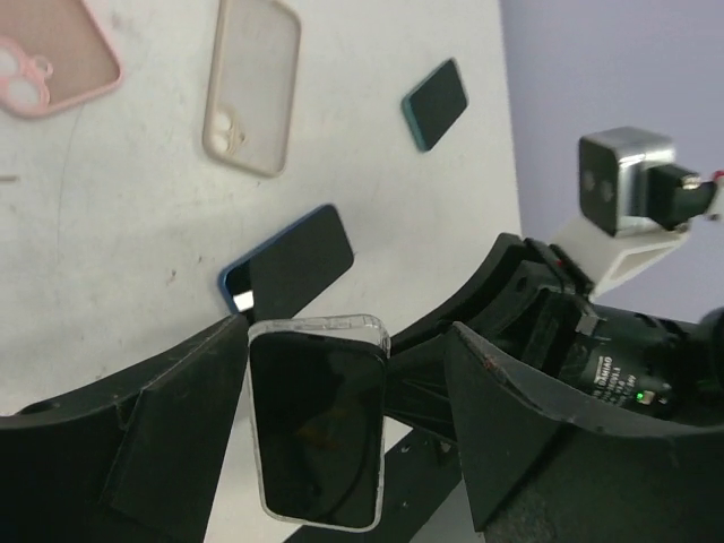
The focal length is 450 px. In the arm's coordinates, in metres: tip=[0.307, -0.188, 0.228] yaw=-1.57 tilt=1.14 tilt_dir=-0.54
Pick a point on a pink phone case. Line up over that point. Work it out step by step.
Pink phone case: pixel (59, 61)
Where the gripper would land: (114, 301)
Error right in the image: about -0.036 m
Error up in the image: about 0.147 m
Image right, in the arm's axes = (cos(yaw), sin(yaw)) = (cos(-1.57), sin(-1.57)) = (0.001, -1.000)
Image up, in the arm's axes = (-sin(yaw), cos(yaw)) = (1.000, 0.001)
Move = error right * image right + error up * image up = -0.036 * (0.001, -1.000) + 0.147 * (1.000, 0.001) = (0.147, 0.036) m
Target = tip + move = (0.307, -0.188) + (0.147, 0.036) = (0.454, -0.152) m
Length of the move = sqrt(0.147^2 + 0.036^2) = 0.151 m
Lined up to begin with (within 0.02 m)? 0.151 >= 0.02, so no
